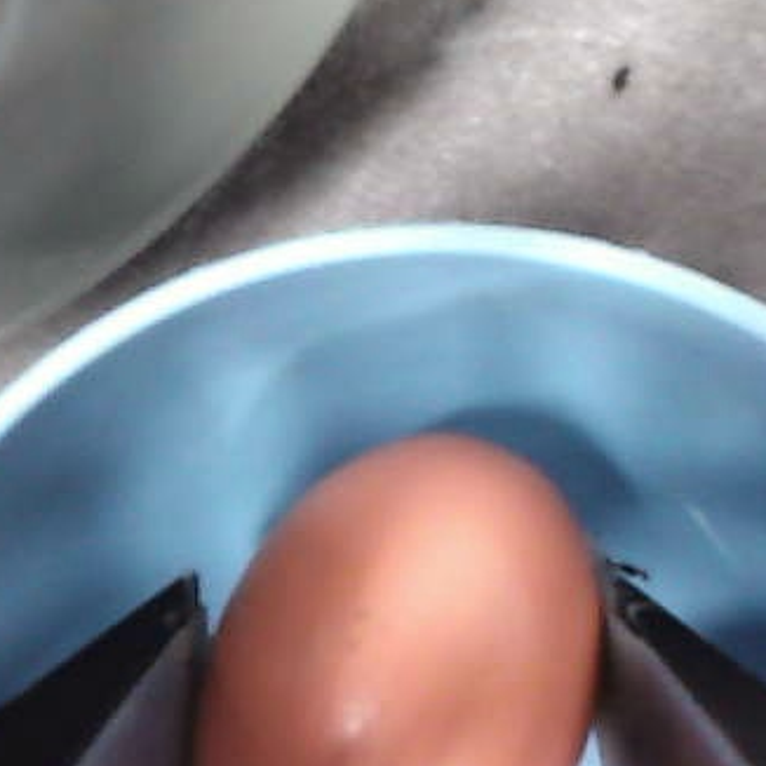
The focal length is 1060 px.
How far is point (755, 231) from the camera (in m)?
0.155
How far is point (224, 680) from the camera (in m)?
0.111
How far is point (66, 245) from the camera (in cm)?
11.4
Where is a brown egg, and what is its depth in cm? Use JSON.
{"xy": [398, 691], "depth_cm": 10.1}
